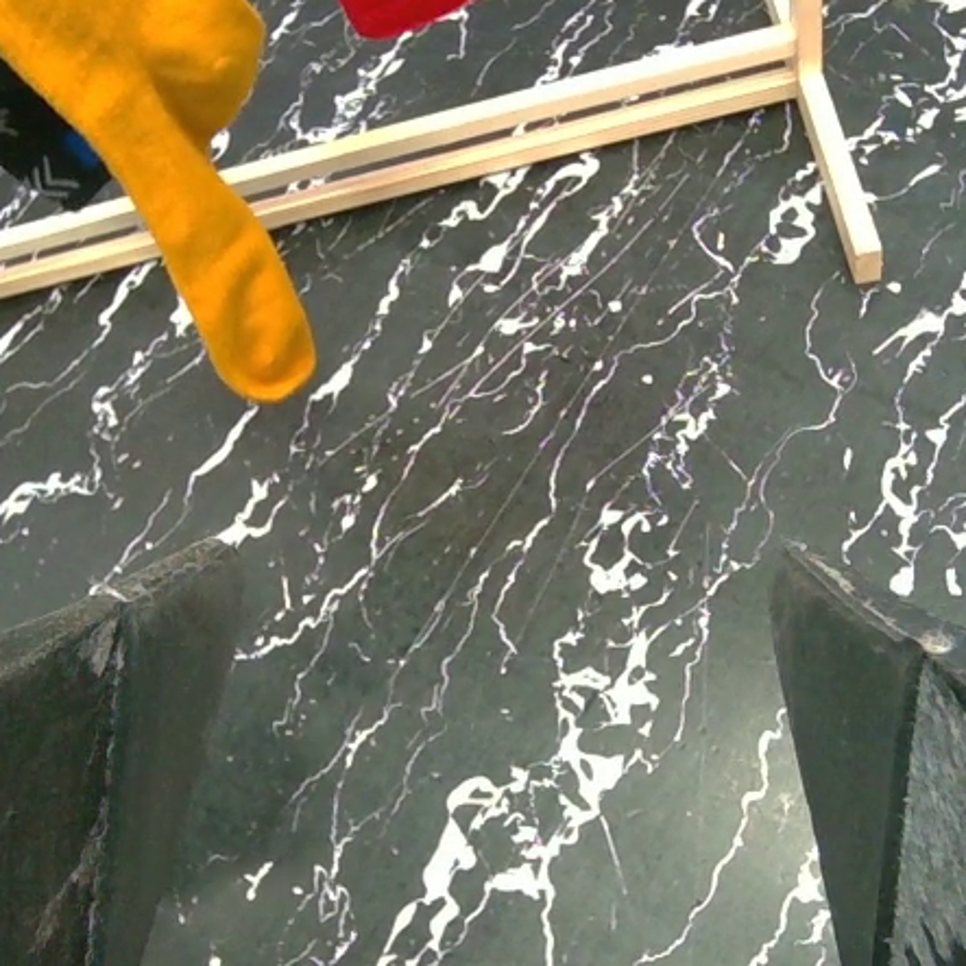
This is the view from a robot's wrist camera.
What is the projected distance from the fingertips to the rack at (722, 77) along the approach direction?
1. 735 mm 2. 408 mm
2. 408 mm

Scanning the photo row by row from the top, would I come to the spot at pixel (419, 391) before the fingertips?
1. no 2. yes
2. yes

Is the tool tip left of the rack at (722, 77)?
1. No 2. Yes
2. Yes

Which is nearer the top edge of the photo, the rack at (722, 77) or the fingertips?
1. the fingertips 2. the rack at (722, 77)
2. the rack at (722, 77)

